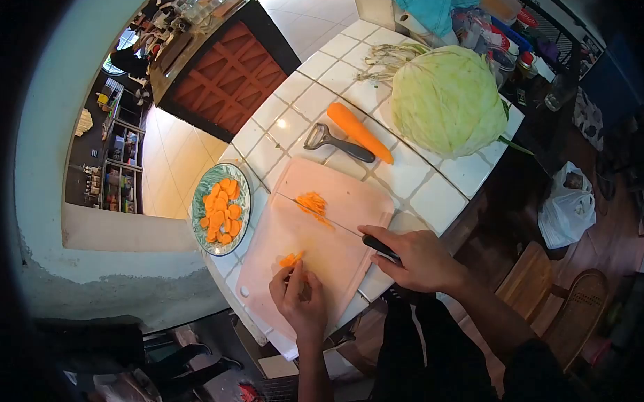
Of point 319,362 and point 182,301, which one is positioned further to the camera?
point 182,301

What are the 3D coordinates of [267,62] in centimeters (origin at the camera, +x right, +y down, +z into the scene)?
(-37.6, -91.0, 117.3)

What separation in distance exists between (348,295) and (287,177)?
0.253 meters

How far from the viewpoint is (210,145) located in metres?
1.942

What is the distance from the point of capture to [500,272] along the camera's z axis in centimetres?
102.5

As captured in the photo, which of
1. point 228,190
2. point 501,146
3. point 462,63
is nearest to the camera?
point 462,63

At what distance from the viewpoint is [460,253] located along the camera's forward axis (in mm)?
1086

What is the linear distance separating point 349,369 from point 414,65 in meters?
1.679

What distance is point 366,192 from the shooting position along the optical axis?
36.5cm

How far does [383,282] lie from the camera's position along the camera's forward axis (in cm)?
35.1

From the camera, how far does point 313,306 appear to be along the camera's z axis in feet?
1.063

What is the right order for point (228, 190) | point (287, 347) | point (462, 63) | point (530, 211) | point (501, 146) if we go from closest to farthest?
point (462, 63), point (501, 146), point (287, 347), point (228, 190), point (530, 211)

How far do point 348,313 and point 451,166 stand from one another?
1.064 feet

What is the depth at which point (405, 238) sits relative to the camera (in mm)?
271

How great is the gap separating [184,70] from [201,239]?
92.4 centimetres

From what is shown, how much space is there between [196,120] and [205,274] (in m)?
0.912

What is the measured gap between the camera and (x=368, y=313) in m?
1.202

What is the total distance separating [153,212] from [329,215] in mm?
2797

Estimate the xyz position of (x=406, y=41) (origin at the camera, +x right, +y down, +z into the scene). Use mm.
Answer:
(193, -385, 377)

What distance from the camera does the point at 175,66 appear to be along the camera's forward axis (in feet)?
2.671

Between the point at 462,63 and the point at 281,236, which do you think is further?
the point at 281,236

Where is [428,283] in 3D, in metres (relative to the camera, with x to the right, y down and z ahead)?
(0.141, 0.112, 0.247)

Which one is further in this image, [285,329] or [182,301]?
[182,301]
